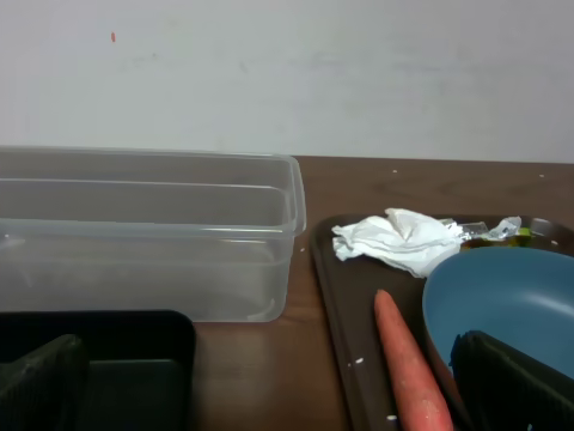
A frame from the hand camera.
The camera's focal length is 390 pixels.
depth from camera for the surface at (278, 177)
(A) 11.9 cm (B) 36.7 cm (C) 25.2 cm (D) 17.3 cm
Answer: B
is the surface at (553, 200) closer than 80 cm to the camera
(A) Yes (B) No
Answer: A
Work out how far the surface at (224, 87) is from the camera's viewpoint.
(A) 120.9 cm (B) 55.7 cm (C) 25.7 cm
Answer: B
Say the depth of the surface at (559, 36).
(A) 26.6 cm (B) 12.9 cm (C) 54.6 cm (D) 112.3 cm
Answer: C
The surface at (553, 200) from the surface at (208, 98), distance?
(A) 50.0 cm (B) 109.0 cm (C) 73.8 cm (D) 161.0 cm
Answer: A
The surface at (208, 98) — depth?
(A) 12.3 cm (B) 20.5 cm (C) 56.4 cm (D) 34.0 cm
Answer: C
